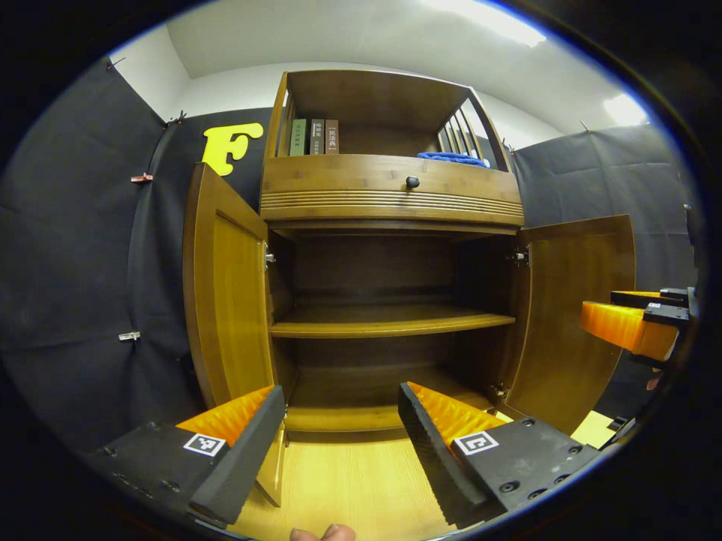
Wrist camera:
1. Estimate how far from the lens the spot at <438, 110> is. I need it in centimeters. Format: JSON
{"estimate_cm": 67.9}
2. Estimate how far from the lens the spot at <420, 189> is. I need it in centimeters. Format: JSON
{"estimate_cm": 44.0}
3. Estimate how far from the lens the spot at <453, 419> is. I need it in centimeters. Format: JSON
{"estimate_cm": 8.7}
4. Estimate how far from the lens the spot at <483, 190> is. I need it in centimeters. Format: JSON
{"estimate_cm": 45.1}
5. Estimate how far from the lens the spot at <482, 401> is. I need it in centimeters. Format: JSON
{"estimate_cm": 50.7}
